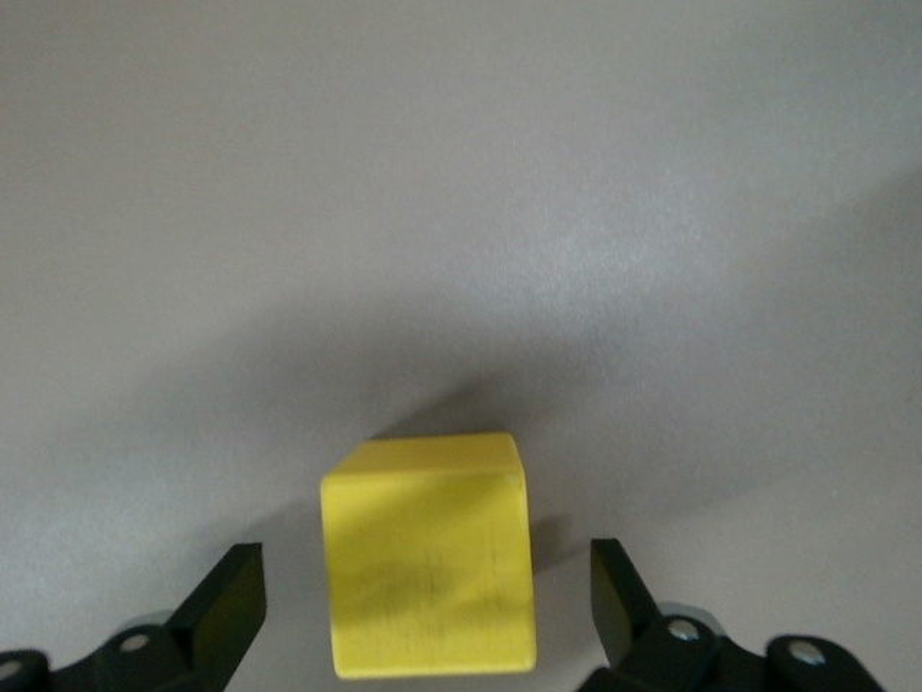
Q1. What lateral correction lines the TCP up with the yellow block located at <431, 555>? Answer in cm. Just the number. Count right as positive.
A1. +0.2

